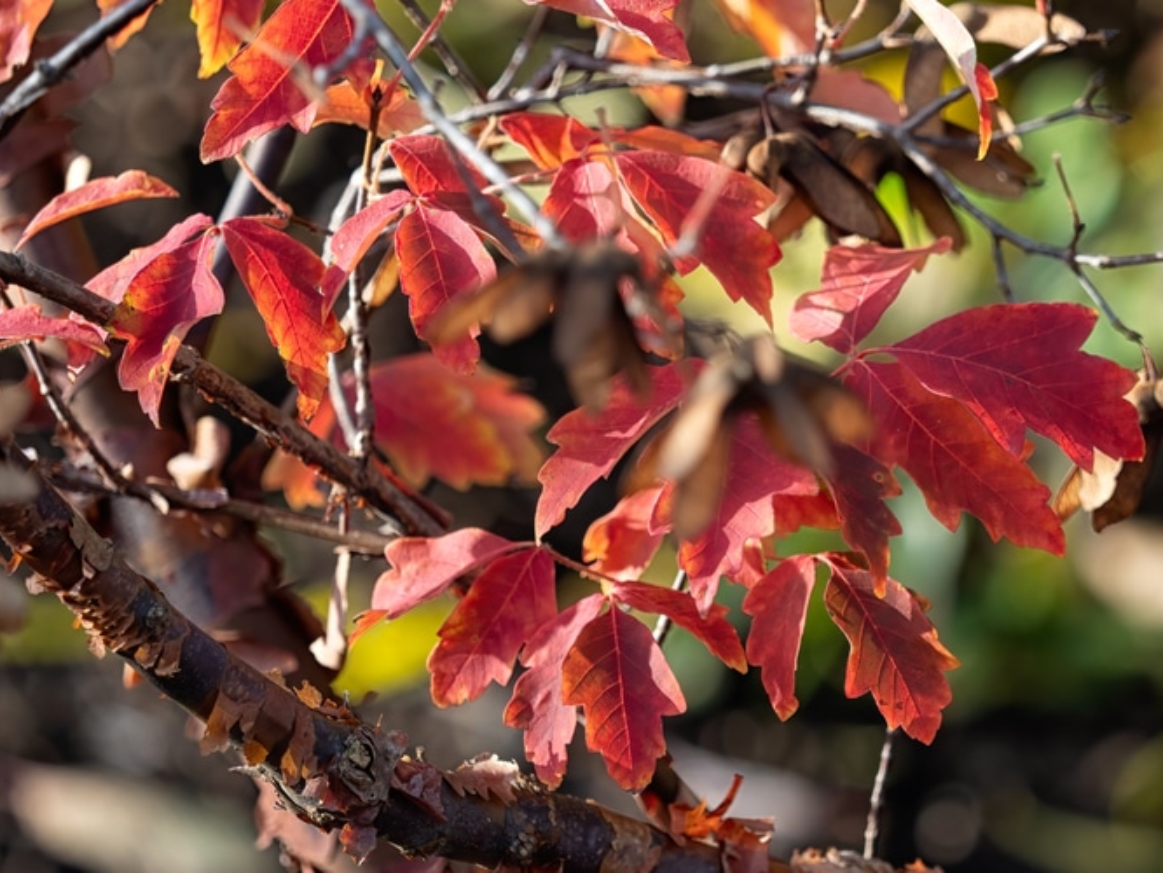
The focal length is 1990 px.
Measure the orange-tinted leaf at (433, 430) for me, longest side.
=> 64 mm
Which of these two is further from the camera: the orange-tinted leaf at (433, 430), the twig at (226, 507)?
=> The orange-tinted leaf
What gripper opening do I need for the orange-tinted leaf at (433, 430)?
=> 30 mm
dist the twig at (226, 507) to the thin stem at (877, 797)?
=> 140 mm
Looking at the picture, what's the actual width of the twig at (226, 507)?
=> 3 mm
